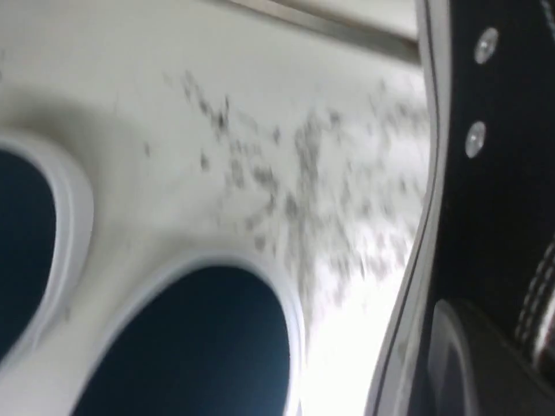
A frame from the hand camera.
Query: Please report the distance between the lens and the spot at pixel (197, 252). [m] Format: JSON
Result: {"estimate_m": 0.26}
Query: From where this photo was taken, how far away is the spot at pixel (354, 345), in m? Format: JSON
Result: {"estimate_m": 0.27}
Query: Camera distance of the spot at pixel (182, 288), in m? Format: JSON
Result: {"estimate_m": 0.22}
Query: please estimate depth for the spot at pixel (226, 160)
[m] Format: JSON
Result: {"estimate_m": 0.26}
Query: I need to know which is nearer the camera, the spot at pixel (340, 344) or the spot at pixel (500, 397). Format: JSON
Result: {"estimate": "spot at pixel (500, 397)"}
